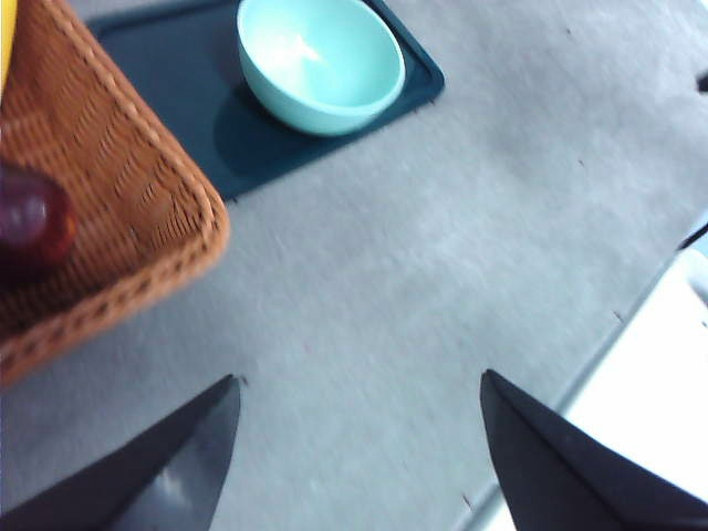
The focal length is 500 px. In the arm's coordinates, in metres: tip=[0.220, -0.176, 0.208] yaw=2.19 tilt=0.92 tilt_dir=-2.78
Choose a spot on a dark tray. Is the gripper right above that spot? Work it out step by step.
Dark tray: pixel (175, 49)
Spot straight below the gripper: (258, 480)
Error right in the image ≈ -0.093 m
Error up in the image ≈ 0.288 m
Image right, in the arm's axes = (cos(yaw), sin(yaw)) = (cos(2.19), sin(2.19)) = (-0.580, 0.814)
Image up, in the arm's axes = (-sin(yaw), cos(yaw)) = (-0.814, -0.580)
Move = error right * image right + error up * image up = -0.093 * (-0.580, 0.814) + 0.288 * (-0.814, -0.580) = (-0.180, -0.243) m
Goal = tip + move = (0.220, -0.176) + (-0.180, -0.243) = (0.040, -0.419) m
Length of the move = sqrt((-0.180)^2 + (-0.243)^2) = 0.302 m
Lined up (within 0.02 m)? 0.302 >= 0.02, so no
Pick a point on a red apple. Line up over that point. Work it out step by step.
Red apple: pixel (38, 215)
Spot straight below the gripper: (258, 480)
Error right in the image ≈ -0.120 m
Error up in the image ≈ 0.099 m
Image right, in the arm's axes = (cos(yaw), sin(yaw)) = (cos(2.19), sin(2.19)) = (-0.580, 0.814)
Image up, in the arm's axes = (-sin(yaw), cos(yaw)) = (-0.814, -0.580)
Move = error right * image right + error up * image up = -0.120 * (-0.580, 0.814) + 0.099 * (-0.814, -0.580) = (-0.011, -0.155) m
Goal = tip + move = (0.220, -0.176) + (-0.011, -0.155) = (0.209, -0.331) m
Length of the move = sqrt((-0.011)^2 + (-0.155)^2) = 0.155 m
Lined up before the move (within 0.02 m)? 0.155 >= 0.02, so no
